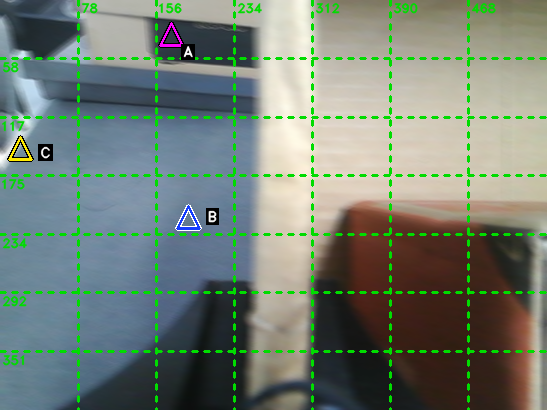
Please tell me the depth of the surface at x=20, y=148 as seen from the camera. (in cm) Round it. 72cm
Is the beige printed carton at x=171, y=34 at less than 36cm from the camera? no
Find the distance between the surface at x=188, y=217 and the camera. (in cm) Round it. 63cm
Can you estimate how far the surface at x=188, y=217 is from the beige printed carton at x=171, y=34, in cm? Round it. 35cm
